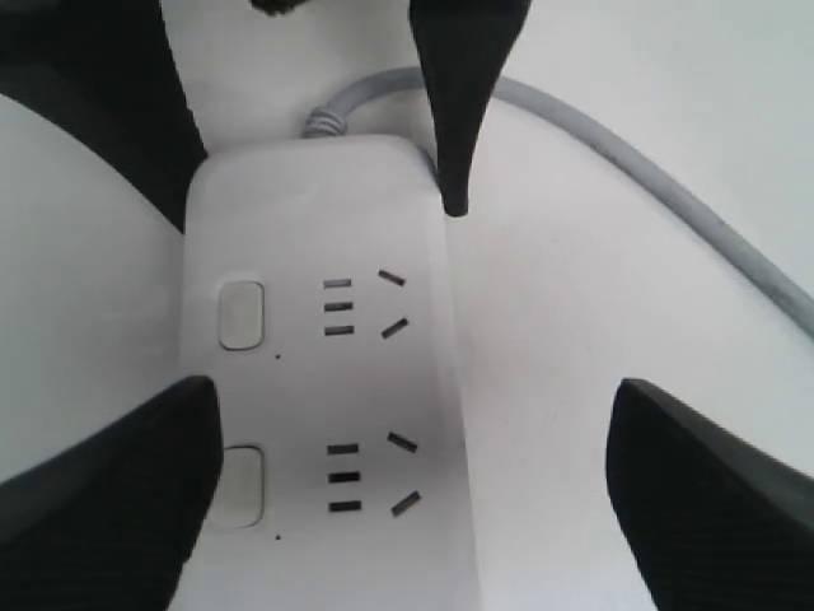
What distance is the power strip from the camera at, in millimeters? -> 153 mm
So if I just push forward from here, do I pass within 49 mm of the power strip? True or false? -> true
